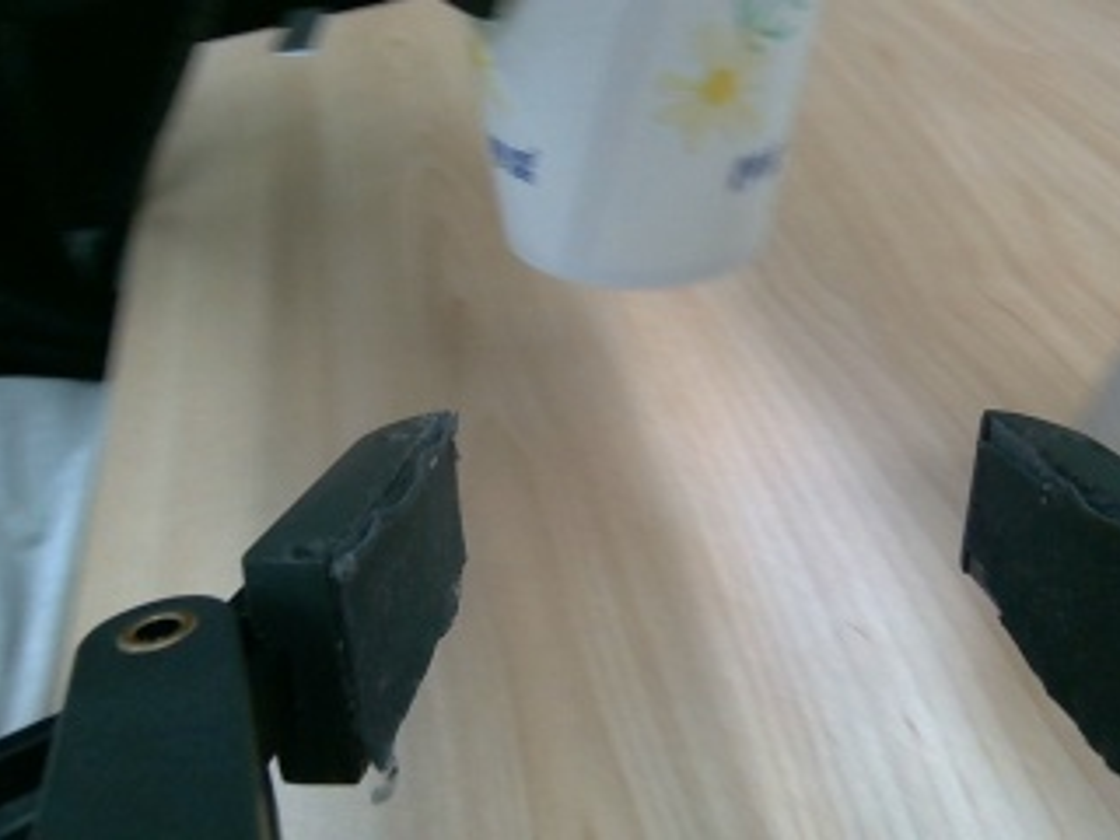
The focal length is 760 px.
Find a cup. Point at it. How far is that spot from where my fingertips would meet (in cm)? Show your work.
Where the fingertips would meet: pixel (711, 477), depth ≈ 11.2 cm
Cup: pixel (649, 141), depth ≈ 12.4 cm
Ahead = object depth - fingertip depth = 12.4 - 11.2 = 1.2 cm
Right of the fingertips ≈ -0.9 cm
Down from the fingertips ≈ -5.4 cm
Distance = √(ahead² + right² + down²) = √(1.2² + (-0.9)² + (-5.4)²) = 5.6 cm
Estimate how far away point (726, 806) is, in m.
0.17
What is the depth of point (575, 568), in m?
0.21
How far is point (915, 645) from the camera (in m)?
0.19
